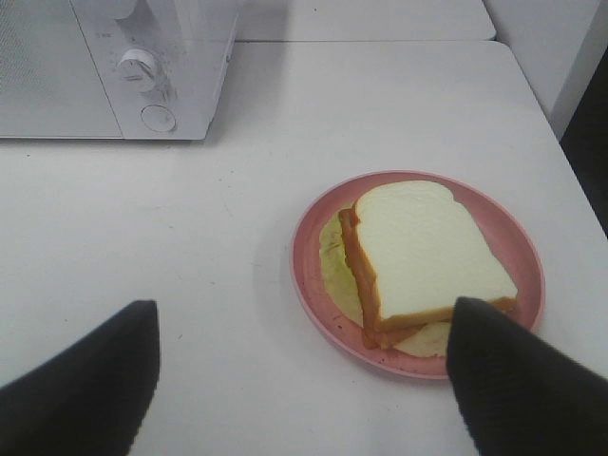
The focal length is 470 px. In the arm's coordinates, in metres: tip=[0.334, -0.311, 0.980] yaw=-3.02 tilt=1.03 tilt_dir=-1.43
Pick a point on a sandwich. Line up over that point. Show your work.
Sandwich: pixel (427, 247)
Where the gripper would land: below the image
Offset right in the image ≈ 0.101 m
Offset up in the image ≈ 0.164 m
Image right, in the arm's axes = (cos(yaw), sin(yaw)) = (cos(-3.02), sin(-3.02)) = (-0.993, -0.121)
Image up, in the arm's axes = (-sin(yaw), cos(yaw)) = (0.121, -0.993)
Move = offset right * image right + offset up * image up = 0.101 * (-0.993, -0.121) + 0.164 * (0.121, -0.993) = (-0.080, -0.175) m
Goal = tip + move = (0.334, -0.311) + (-0.080, -0.175) = (0.254, -0.486) m
Length of the move = sqrt((-0.080)^2 + (-0.175)^2) = 0.192 m
Lined up before the move (within 0.02 m)? 0.192 >= 0.02, so no
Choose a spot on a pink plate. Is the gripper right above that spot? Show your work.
Pink plate: pixel (513, 237)
Where the gripper would land: below the image
Offset right in the image ≈ 0.188 m
Offset up in the image ≈ 0.192 m
Image right, in the arm's axes = (cos(yaw), sin(yaw)) = (cos(-3.02), sin(-3.02)) = (-0.993, -0.121)
Image up, in the arm's axes = (-sin(yaw), cos(yaw)) = (0.121, -0.993)
Move = offset right * image right + offset up * image up = 0.188 * (-0.993, -0.121) + 0.192 * (0.121, -0.993) = (-0.163, -0.213) m
Goal = tip + move = (0.334, -0.311) + (-0.163, -0.213) = (0.171, -0.524) m
Length of the move = sqrt((-0.163)^2 + (-0.213)^2) = 0.268 m
Lined up (within 0.02 m)? 0.268 >= 0.02, so no
